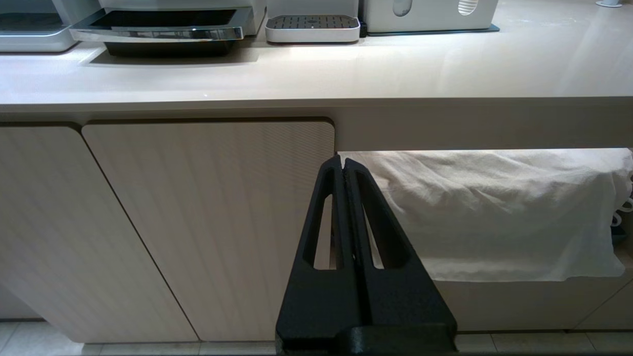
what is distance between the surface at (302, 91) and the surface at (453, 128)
Best guess: 0.250 metres.

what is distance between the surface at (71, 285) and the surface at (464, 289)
Best guess: 1.033 metres.

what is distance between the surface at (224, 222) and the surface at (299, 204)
Best guess: 0.162 metres.

